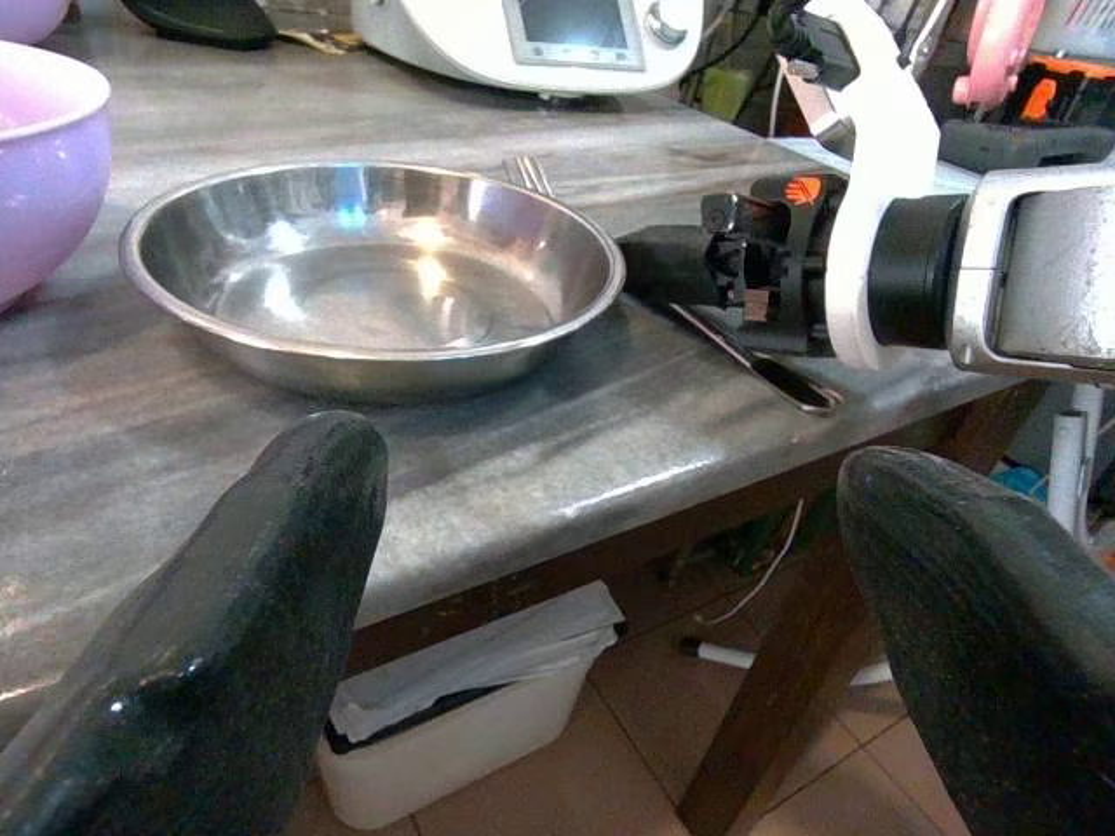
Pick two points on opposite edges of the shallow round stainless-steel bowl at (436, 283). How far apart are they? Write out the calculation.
Physical size: about 14.7 cm
Opposite edges: (135, 283), (621, 283)
Apparent size = 621 - 135 = 486 px
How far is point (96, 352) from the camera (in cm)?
21.9
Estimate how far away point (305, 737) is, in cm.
7.4
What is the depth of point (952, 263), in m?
0.198
